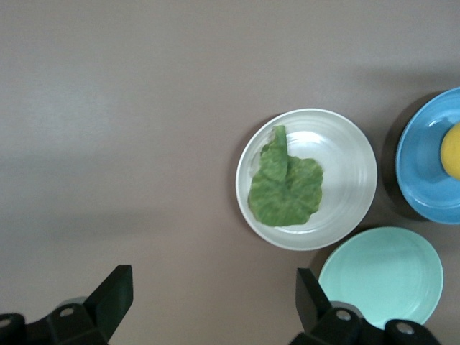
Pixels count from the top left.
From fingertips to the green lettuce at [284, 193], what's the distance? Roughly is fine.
About 24 cm.

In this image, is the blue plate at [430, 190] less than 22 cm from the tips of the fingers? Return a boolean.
False

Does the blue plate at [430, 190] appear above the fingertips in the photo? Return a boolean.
True.

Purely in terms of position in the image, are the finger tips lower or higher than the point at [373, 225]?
Lower.

